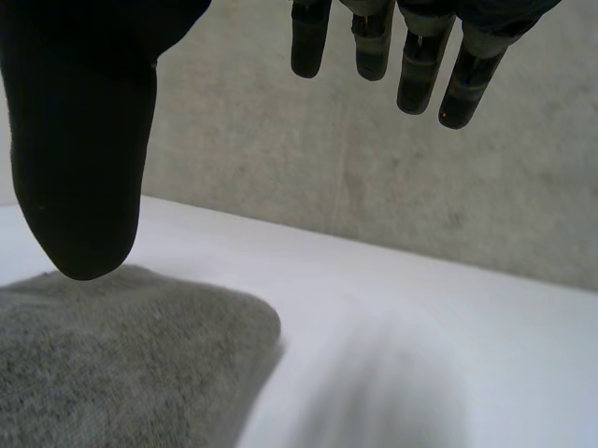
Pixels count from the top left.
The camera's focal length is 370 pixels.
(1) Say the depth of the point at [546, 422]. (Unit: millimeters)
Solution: 255
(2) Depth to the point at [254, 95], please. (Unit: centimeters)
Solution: 72.1
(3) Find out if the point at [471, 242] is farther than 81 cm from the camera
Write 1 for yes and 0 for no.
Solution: 0
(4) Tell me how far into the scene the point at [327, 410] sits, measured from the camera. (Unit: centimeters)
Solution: 25.0
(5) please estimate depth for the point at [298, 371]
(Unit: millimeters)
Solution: 287
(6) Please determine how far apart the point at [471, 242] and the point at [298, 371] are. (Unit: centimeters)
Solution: 43.6
